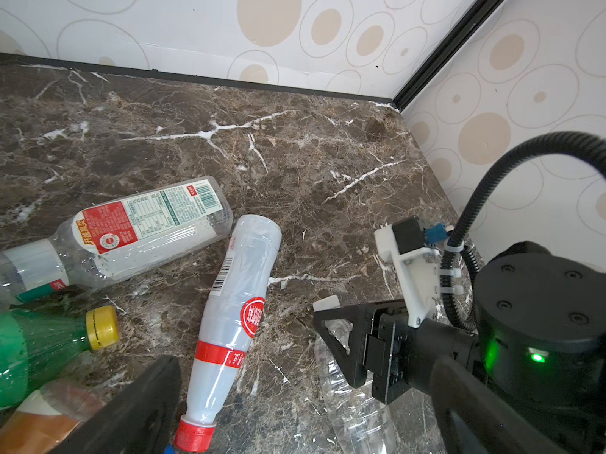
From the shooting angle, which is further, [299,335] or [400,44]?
[400,44]

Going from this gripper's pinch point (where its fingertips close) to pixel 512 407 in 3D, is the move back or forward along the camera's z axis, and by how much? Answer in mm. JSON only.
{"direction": "forward", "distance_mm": 51}

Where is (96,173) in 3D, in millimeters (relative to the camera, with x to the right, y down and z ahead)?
(-230, -56, 284)

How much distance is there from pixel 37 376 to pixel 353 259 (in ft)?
1.123

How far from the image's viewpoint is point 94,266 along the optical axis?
0.205 metres

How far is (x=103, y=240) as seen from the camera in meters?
0.208

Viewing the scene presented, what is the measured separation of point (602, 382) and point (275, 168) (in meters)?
0.368

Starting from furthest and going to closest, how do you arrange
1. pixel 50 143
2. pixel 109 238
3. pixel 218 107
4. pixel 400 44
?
1. pixel 400 44
2. pixel 218 107
3. pixel 50 143
4. pixel 109 238

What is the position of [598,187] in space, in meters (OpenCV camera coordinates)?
(0.520, -0.065, 0.443)

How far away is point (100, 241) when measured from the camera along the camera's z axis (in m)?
0.206

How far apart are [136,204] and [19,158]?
144 millimetres

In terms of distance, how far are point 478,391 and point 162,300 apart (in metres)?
0.274

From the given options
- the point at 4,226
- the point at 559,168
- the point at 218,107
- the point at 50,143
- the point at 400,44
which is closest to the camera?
the point at 4,226

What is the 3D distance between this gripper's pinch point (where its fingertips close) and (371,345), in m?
0.136

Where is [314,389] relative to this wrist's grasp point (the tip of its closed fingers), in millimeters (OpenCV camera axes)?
(13, 125, 197)

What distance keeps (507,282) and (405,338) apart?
9.8 centimetres

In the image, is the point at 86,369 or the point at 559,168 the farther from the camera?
the point at 559,168

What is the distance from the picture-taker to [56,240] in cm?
20.3

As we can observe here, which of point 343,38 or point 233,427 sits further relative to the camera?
point 343,38

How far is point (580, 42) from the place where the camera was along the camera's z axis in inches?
17.01

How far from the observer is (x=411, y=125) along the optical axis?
707 millimetres

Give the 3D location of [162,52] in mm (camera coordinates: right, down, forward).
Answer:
(-211, -247, 384)

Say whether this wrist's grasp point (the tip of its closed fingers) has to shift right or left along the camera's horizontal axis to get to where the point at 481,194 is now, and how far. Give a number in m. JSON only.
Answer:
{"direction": "right", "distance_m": 0.103}

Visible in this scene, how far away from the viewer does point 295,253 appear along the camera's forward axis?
1.158 feet

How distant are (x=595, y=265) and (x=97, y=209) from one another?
2.487 ft

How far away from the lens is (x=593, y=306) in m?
0.116

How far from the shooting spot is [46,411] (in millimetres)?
158
